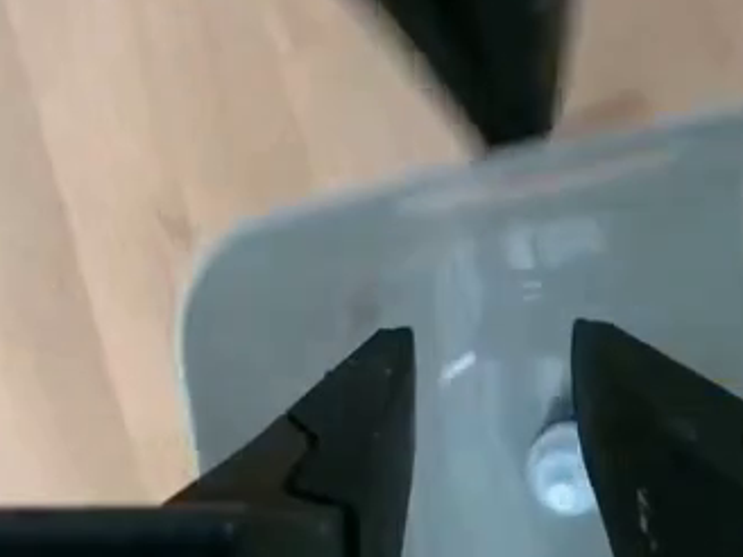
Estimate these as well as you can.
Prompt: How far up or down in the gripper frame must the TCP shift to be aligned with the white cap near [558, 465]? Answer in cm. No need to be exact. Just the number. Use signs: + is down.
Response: +7

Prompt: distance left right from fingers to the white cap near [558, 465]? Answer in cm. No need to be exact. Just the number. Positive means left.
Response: -3

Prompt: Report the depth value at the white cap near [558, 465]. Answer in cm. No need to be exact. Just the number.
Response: 19

